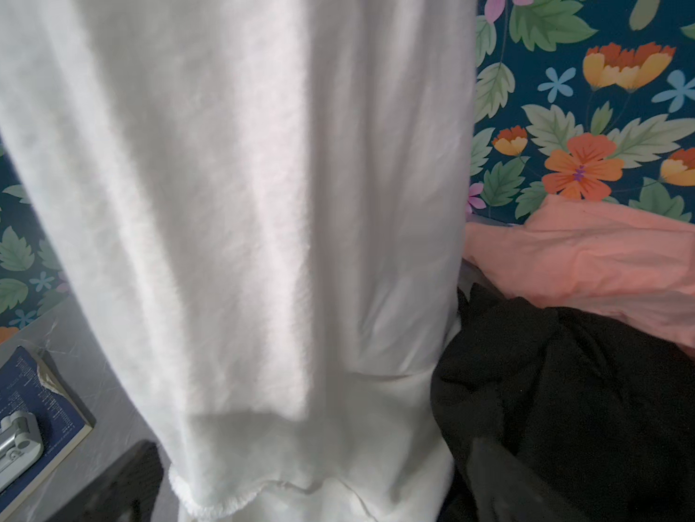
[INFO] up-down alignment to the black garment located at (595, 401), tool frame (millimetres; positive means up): -44
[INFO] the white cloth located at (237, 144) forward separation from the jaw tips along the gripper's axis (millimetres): 27
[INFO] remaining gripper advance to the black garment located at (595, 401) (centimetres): 5.7
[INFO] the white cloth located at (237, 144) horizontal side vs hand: left
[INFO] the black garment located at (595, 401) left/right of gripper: right
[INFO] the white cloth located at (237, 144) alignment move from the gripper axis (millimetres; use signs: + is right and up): (-18, 78)
